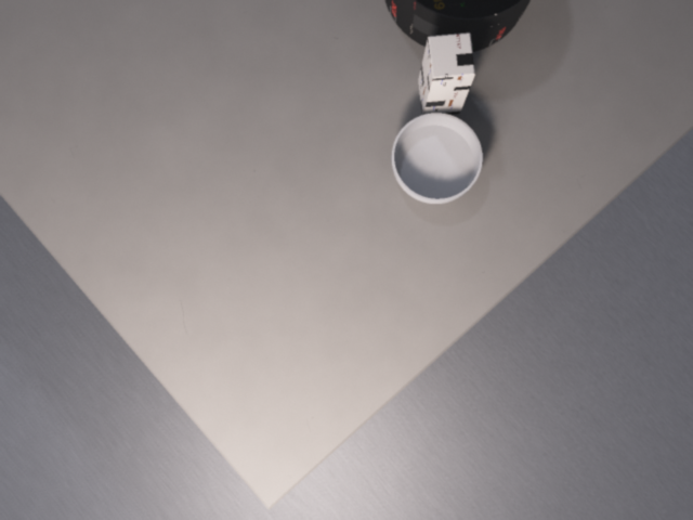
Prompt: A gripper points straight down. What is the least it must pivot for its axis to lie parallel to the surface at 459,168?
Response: About 90 degrees

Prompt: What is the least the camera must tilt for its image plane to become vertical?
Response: About 82 degrees

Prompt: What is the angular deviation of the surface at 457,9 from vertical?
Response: About 90 degrees

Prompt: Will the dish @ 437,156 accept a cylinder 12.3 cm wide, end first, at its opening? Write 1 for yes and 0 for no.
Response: 0

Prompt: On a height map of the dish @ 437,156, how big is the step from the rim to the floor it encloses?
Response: About 2.2 cm

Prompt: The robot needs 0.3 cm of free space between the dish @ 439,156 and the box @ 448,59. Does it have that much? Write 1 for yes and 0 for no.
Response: 1

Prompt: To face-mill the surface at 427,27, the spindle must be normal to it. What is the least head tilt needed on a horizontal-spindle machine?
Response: About 1 degree

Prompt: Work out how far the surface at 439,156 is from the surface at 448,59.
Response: About 11.5 cm

